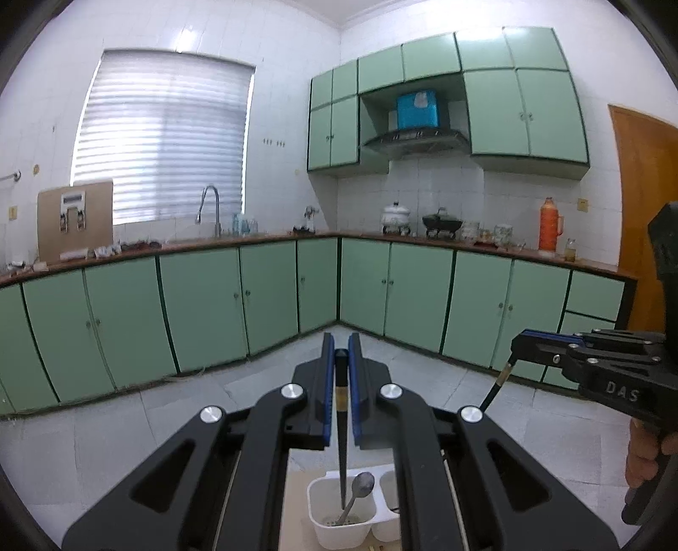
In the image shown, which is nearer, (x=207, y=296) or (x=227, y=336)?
(x=207, y=296)

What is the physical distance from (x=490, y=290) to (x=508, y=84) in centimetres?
131.8

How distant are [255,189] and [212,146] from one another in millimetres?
532

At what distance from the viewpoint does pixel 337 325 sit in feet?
7.218

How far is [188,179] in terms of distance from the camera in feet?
5.170

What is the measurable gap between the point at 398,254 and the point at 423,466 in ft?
5.651

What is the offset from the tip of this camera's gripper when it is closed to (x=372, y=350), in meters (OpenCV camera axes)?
(0.222, 0.478, 1.672)

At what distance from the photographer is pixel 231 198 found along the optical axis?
6.134 feet

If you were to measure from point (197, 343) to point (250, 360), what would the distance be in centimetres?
40.0

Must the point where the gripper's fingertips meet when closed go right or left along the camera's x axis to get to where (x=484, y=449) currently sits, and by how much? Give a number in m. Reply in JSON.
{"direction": "right", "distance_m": 0.037}

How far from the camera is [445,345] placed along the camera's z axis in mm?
1576

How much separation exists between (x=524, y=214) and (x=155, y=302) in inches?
95.04

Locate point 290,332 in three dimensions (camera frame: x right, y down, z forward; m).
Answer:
(-0.366, 0.392, 1.821)

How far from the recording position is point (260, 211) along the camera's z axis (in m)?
2.086

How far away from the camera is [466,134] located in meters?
1.696

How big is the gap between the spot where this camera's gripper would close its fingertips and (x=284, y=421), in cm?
6.6

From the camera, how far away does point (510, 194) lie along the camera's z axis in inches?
61.72

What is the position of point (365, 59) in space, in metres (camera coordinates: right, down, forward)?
(0.207, -1.884, 1.660)

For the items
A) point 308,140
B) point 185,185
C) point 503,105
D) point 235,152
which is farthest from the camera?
point 308,140

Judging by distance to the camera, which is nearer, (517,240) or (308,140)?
(517,240)

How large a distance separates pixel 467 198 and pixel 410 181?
1.787ft

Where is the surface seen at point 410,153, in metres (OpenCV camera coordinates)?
(0.593, -1.064, 1.987)

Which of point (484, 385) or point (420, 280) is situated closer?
point (484, 385)

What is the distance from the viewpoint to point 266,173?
2.053m

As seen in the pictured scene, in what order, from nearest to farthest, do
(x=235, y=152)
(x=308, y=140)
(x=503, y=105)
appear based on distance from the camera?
(x=503, y=105) < (x=235, y=152) < (x=308, y=140)

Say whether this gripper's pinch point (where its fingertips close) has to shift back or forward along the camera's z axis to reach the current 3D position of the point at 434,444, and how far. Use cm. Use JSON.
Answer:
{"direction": "back", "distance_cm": 7.8}

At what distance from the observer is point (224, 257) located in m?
1.356
